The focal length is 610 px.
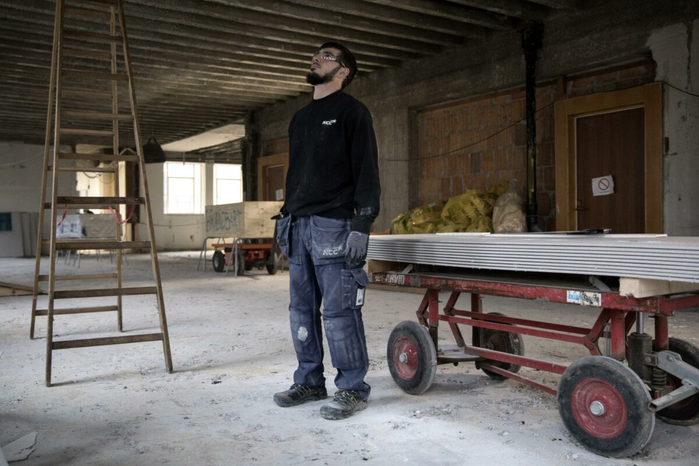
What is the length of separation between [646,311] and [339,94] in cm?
167

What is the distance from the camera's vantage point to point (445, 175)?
8766mm

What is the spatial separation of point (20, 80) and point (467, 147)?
7417 mm

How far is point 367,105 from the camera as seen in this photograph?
988 cm

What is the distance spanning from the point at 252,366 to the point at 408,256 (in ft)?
4.30

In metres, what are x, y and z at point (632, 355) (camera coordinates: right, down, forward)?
(1.16, 0.50, 2.47)

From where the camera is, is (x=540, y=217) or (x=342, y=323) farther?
(x=540, y=217)

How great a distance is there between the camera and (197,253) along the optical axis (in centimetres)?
1798

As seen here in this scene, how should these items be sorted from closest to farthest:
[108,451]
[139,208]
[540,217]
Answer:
1. [108,451]
2. [540,217]
3. [139,208]

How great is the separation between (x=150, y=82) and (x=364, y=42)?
433cm

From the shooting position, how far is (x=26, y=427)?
2635mm

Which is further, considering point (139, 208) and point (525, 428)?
point (139, 208)

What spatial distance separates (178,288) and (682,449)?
23.0 feet

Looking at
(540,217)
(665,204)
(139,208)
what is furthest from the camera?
(139,208)

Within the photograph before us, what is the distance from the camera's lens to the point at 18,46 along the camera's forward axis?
805 cm

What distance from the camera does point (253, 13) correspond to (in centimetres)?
732

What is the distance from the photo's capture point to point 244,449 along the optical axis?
235cm

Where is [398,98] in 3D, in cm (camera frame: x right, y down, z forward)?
(76, -208, 934)

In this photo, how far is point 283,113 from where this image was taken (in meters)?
12.3

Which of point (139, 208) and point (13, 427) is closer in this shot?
point (13, 427)

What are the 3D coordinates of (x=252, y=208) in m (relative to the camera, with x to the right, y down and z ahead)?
(-1.54, -0.38, 9.62)

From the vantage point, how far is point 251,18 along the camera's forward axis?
23.9 feet

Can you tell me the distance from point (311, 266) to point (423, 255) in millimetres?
568
